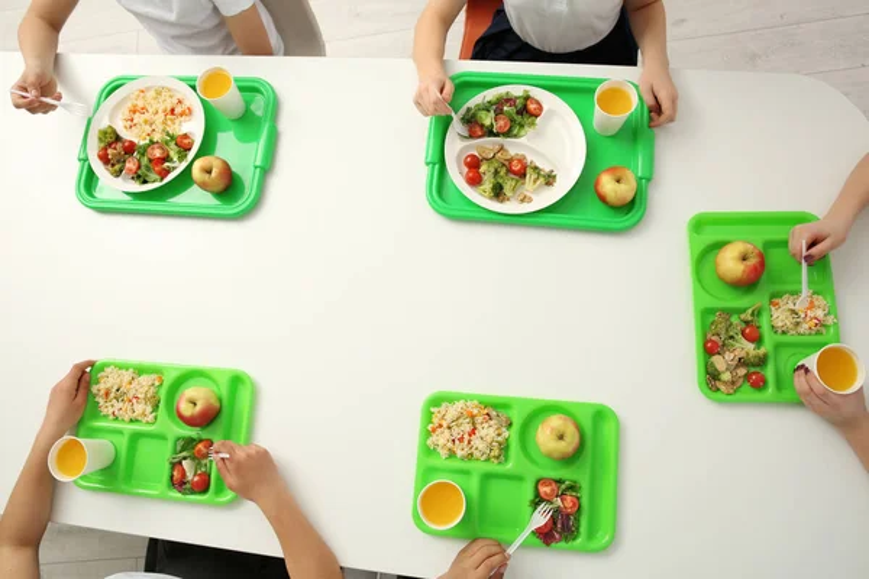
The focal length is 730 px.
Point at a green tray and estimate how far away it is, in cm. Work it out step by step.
Pixel: (582, 191)
Edge pixels: (426, 151), (652, 168)
Span in pixels = √((652 - 426)² + (168 - 151)²) = 227 px
Real span ≈ 41.4 cm
Distance from the camera = focal length × real span / span in pixels = 730 × 41.4 / 227 = 133.1 cm
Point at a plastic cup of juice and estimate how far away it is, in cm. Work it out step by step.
Pixel: (78, 458)
Edge pixels: (48, 463), (113, 449)
Span in pixels = √((113 - 48)² + (463 - 449)²) = 66 px
Real span ≈ 11.5 cm
Distance from the camera = focal length × real span / span in pixels = 730 × 11.5 / 66 = 127.2 cm
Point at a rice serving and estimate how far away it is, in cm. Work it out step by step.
Pixel: (468, 432)
Edge pixels: (429, 424), (507, 436)
Span in pixels = √((507 - 429)² + (436 - 424)²) = 79 px
Real span ≈ 13.4 cm
Distance from the camera = focal length × real span / span in pixels = 730 × 13.4 / 79 = 123.8 cm
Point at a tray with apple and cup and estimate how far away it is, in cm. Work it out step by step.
Pixel: (548, 145)
Edge pixels: (429, 145), (652, 171)
Span in pixels = √((652 - 429)² + (171 - 145)²) = 225 px
Real span ≈ 41.1 cm
Distance from the camera = focal length × real span / span in pixels = 730 × 41.1 / 225 = 133.3 cm
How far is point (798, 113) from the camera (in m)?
1.32
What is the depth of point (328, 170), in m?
1.39
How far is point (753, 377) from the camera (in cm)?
122.2
